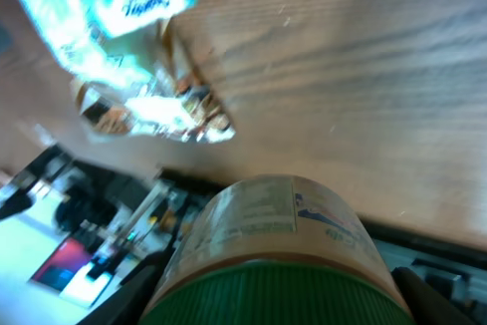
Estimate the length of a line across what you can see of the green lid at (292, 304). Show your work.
True size ≈ 4.9 cm
Endpoints: (157, 304), (395, 304)
Size in the image = 395 − 157 = 238 px
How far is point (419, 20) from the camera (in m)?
0.142
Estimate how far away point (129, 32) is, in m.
0.188
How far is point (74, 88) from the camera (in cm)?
29.1
